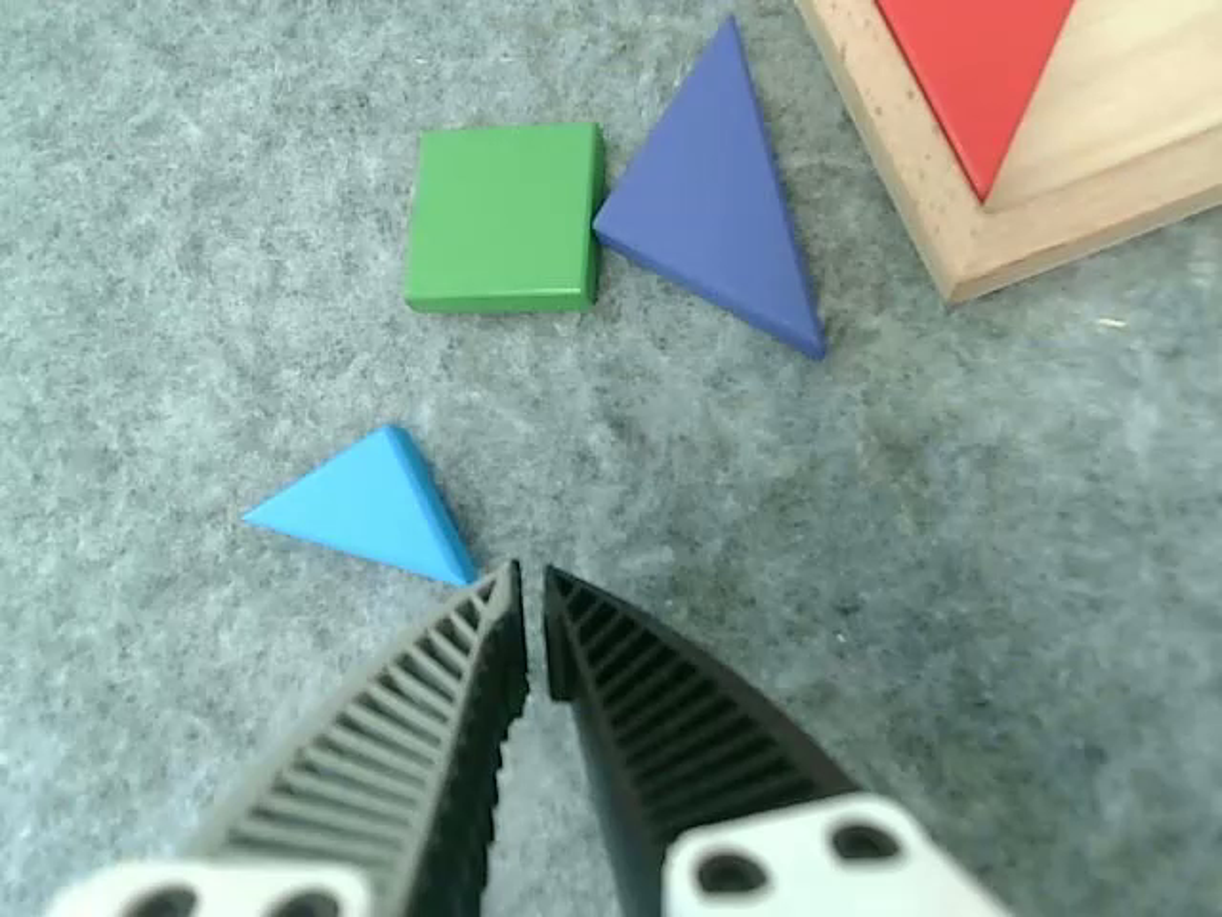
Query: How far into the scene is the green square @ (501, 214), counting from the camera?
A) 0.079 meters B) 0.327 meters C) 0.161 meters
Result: C)
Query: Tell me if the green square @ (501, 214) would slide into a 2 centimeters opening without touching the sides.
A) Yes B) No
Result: B)
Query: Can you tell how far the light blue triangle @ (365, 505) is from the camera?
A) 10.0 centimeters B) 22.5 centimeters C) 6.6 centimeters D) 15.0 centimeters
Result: D)
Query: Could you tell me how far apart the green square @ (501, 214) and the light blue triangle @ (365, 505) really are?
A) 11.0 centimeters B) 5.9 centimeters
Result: B)
